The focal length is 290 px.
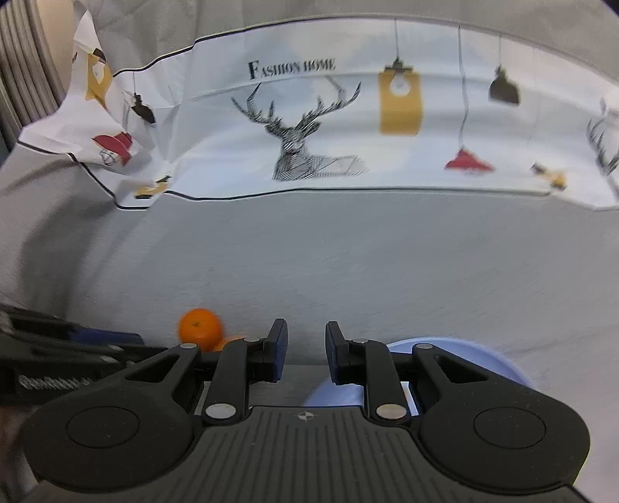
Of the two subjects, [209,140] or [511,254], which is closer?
[511,254]

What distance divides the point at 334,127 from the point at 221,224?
0.215 metres

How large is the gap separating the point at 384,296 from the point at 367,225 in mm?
87

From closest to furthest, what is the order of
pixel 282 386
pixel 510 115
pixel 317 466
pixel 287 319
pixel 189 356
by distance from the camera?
pixel 317 466, pixel 189 356, pixel 282 386, pixel 287 319, pixel 510 115

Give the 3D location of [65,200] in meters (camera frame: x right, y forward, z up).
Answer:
(-0.299, 0.260, 0.074)

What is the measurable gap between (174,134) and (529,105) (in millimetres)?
595

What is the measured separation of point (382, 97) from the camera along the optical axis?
0.364 meters

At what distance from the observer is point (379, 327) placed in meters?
0.232

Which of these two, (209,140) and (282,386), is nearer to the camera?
(282,386)

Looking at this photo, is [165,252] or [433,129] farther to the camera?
[433,129]

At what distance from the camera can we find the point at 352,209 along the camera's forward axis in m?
0.321

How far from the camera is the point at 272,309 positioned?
0.836ft

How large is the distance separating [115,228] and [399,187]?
39.3 cm

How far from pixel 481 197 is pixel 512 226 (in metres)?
0.056

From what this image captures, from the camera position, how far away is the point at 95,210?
32.3 cm

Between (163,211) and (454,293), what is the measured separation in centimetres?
34.9

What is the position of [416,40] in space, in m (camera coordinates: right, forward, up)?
(0.159, 0.306, 0.317)

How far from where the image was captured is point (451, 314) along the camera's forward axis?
228 millimetres

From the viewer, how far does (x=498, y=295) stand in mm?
229

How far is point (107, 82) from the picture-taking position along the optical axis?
272 millimetres

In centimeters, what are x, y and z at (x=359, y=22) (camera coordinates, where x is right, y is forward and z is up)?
(7.6, 30.3, 33.7)

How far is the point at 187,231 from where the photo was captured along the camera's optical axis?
326 mm

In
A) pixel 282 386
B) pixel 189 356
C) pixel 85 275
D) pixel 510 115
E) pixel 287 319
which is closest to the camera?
pixel 189 356
